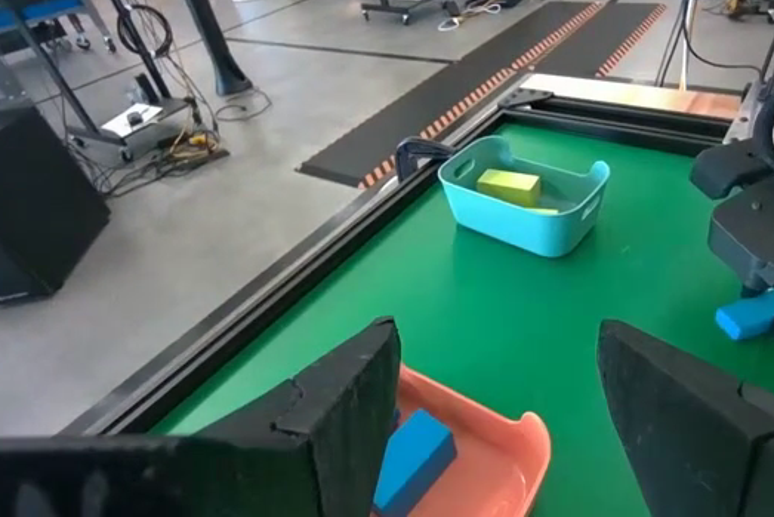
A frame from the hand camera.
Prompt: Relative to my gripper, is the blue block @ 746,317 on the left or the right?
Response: right

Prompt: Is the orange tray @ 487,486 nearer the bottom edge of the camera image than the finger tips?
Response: yes

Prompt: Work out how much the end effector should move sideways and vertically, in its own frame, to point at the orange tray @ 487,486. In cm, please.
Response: 0.8 centimetres right, 18.1 centimetres down

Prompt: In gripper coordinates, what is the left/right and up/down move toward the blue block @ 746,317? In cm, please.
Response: 20.1 centimetres right, 10.7 centimetres down

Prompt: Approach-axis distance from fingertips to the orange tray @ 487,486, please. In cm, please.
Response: about 13.3 centimetres

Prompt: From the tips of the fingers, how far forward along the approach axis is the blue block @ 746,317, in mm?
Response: about 217 millimetres

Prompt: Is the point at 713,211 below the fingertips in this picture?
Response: no

